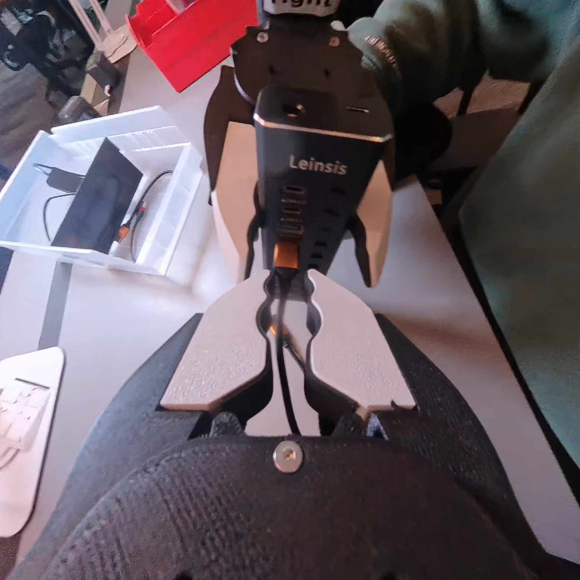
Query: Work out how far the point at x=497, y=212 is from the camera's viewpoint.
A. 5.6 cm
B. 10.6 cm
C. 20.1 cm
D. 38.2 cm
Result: C
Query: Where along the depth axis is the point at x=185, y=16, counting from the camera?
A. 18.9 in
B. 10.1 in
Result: A
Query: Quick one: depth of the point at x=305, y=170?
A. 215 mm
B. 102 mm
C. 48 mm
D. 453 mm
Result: B
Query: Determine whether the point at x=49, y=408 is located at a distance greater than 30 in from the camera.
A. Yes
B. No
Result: B
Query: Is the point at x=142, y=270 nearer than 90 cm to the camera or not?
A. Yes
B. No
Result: A
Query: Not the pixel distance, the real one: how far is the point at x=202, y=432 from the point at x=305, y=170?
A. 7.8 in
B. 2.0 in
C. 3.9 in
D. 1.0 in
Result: C
